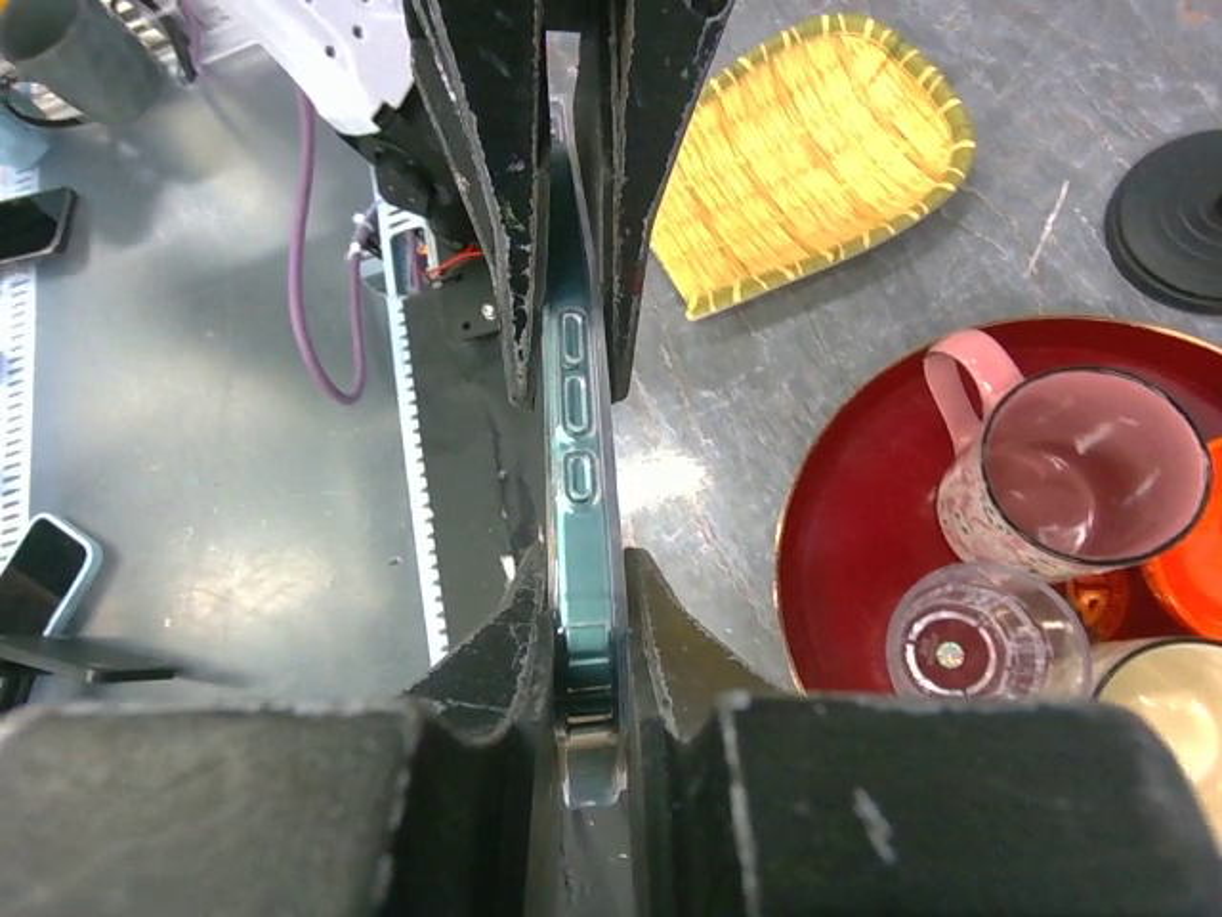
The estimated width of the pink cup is 120 millimetres.
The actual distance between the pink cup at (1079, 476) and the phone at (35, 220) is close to 851 millimetres.
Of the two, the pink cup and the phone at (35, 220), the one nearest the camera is the pink cup.
